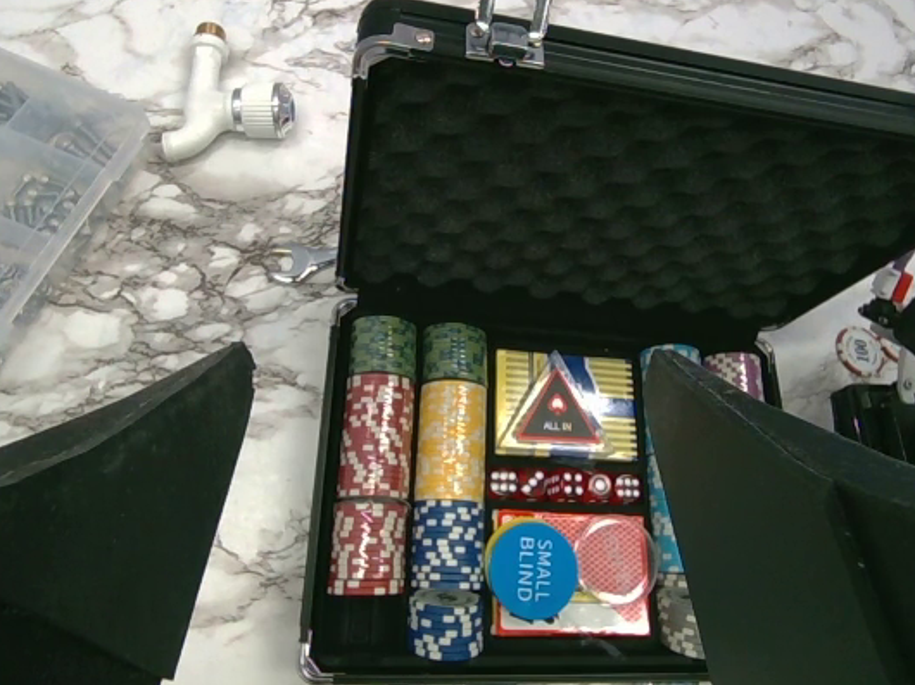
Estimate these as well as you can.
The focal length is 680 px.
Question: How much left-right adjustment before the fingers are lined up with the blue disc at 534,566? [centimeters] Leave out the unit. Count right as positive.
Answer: +3.8

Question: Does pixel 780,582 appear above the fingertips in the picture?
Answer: no

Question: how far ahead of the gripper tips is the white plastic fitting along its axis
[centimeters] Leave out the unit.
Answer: 29.7

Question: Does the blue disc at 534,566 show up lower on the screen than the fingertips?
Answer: yes

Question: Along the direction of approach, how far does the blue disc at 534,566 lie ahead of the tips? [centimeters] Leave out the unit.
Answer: 3.6

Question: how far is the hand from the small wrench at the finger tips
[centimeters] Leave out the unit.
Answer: 31.9

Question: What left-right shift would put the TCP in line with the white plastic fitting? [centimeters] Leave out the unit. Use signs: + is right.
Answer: -13.9

